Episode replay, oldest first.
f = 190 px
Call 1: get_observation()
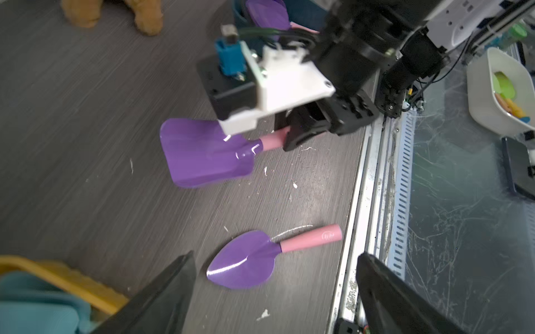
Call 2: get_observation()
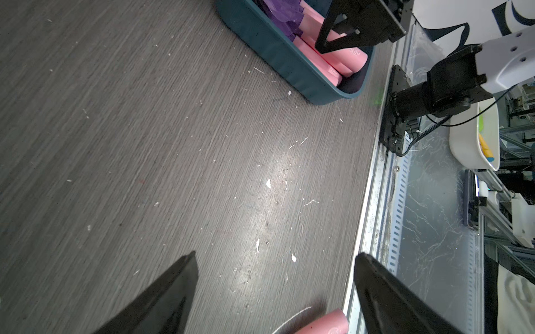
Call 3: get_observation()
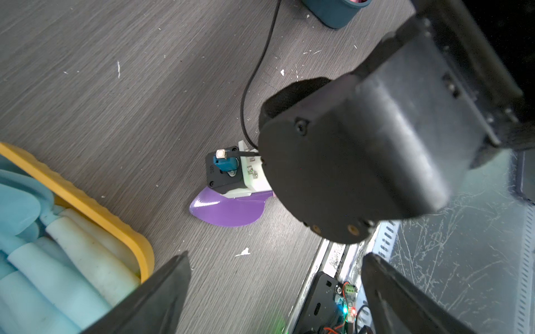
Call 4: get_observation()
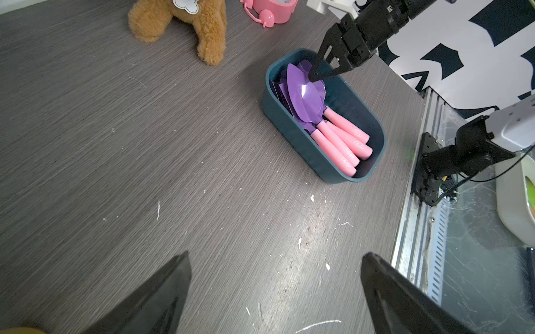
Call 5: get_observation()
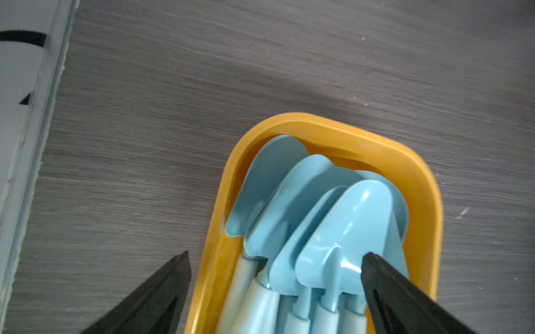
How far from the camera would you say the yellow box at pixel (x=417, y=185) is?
0.14m

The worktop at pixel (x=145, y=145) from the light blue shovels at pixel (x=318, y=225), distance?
0.16m

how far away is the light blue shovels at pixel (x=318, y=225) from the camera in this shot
0.13m

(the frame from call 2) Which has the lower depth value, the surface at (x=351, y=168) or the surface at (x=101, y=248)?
the surface at (x=101, y=248)

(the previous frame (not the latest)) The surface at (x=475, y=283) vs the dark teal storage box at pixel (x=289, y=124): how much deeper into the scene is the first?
0.09m

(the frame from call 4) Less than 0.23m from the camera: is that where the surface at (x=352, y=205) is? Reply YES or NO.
NO

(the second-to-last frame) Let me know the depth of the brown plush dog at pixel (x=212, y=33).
0.32m

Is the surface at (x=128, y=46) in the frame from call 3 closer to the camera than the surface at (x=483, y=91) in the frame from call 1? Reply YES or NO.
YES

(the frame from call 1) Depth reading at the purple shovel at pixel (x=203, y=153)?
0.19m

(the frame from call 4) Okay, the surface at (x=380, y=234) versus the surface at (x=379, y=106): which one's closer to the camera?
the surface at (x=380, y=234)

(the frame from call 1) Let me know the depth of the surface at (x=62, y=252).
0.24m

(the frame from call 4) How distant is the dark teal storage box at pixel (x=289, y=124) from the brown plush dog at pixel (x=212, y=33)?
0.20m

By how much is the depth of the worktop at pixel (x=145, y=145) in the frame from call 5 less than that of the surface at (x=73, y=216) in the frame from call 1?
0.09m

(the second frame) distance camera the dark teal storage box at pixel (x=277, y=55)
0.25m

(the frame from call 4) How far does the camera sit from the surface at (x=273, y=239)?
0.29m

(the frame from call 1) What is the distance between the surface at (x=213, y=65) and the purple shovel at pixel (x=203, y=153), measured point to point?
0.09m

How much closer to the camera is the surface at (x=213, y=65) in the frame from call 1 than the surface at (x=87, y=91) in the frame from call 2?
0.05m

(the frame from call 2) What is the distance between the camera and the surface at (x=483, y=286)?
0.55m

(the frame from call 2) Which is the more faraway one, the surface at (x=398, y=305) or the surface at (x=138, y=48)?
the surface at (x=138, y=48)

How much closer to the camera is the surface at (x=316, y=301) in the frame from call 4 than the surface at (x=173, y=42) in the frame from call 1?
0.10m

